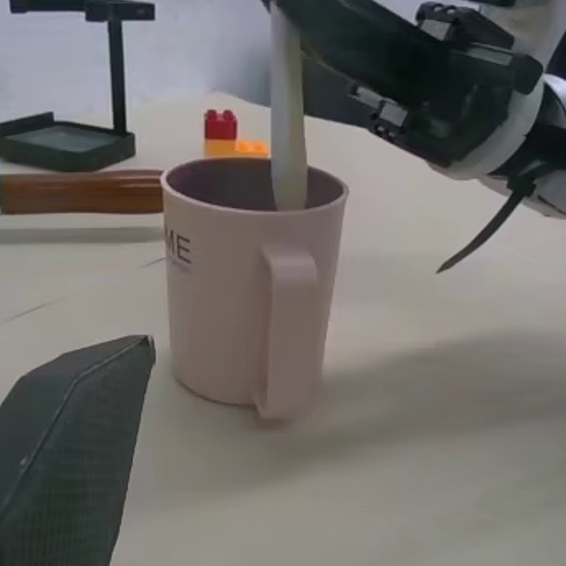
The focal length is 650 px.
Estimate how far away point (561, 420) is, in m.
0.299
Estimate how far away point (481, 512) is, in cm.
24.8
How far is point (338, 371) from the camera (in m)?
0.314
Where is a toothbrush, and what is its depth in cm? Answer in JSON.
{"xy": [284, 173], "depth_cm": 26.1}
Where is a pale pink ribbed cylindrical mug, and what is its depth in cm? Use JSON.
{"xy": [251, 271], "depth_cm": 25.2}
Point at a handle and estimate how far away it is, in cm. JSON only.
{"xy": [294, 320], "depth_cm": 25.4}
